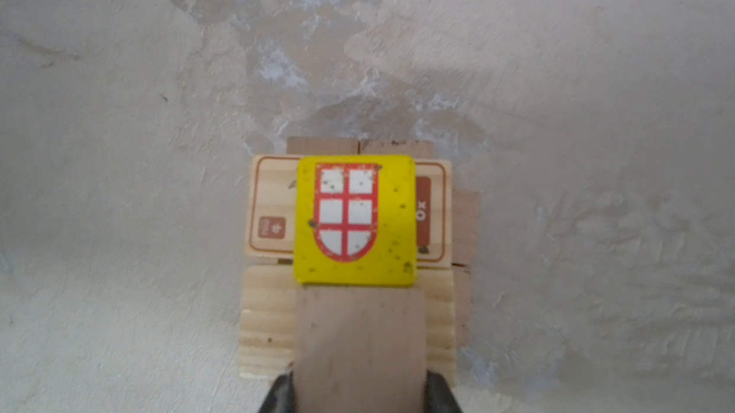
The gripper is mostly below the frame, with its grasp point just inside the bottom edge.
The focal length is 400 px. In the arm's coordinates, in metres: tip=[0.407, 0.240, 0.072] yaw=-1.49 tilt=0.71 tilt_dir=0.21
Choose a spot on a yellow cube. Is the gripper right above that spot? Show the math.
Yellow cube: at (354, 237)
Going straight down, the gripper lands at: (353, 404)
Gap right in the picture ≈ 0.002 m
Gap up in the picture ≈ 0.036 m
Picture right, in the arm's axes = (cos(yaw), sin(yaw)) = (cos(-1.49), sin(-1.49)) = (0.081, -0.997)
Picture up, in the arm's axes = (-sin(yaw), cos(yaw)) = (0.997, 0.081)
Move = gap right × picture right + gap up × picture up = 0.002 × (0.081, -0.997) + 0.036 × (0.997, 0.081) = (0.036, 0.001) m
New position = tip + move = (0.407, 0.240) + (0.036, 0.001) = (0.443, 0.241) m
Length of the move = √(0.036² + 0.001²) = 0.036 m
Lined up (within 0.02 m)? 0.036 ≥ 0.02, so no
